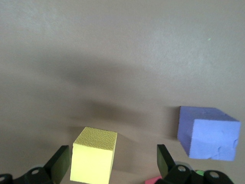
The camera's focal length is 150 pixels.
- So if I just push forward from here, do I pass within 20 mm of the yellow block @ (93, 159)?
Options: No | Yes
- No
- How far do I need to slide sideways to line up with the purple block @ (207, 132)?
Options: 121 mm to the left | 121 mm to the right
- 121 mm to the right
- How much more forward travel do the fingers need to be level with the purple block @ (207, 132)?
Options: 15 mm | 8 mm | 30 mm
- 30 mm
